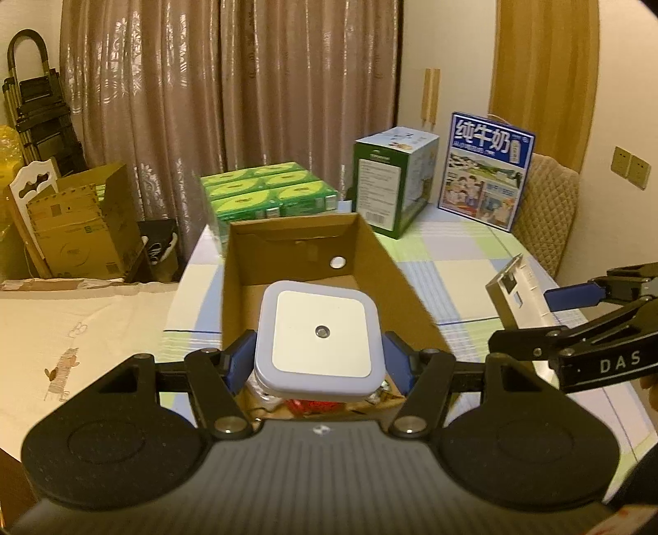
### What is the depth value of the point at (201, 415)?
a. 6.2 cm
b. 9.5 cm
a

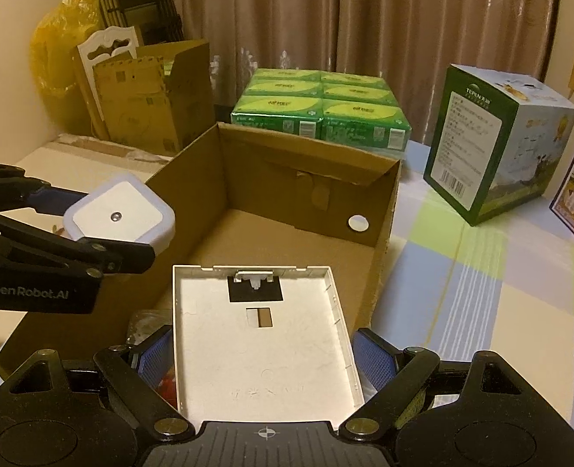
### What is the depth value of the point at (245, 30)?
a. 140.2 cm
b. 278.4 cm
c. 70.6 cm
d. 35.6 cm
a

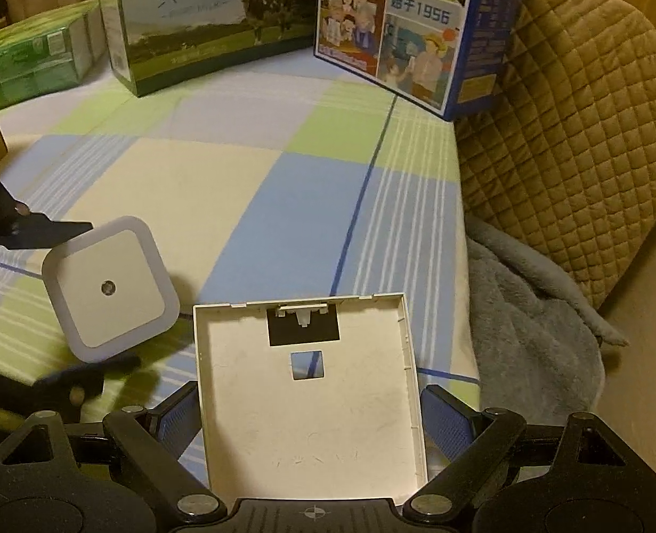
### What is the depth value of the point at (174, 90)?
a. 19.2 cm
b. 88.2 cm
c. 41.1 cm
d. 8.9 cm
c

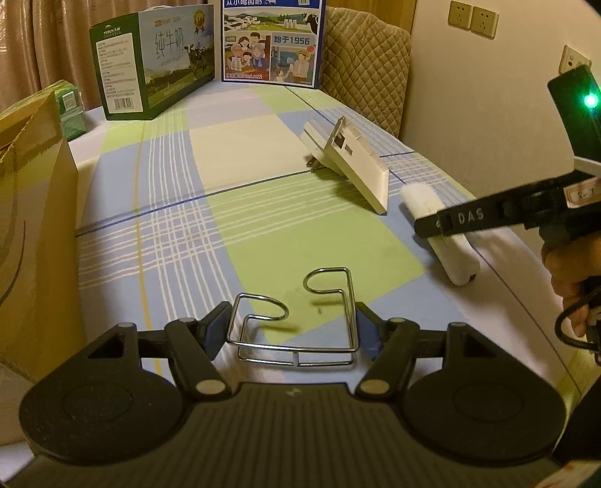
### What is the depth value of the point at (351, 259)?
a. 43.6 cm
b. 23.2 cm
b

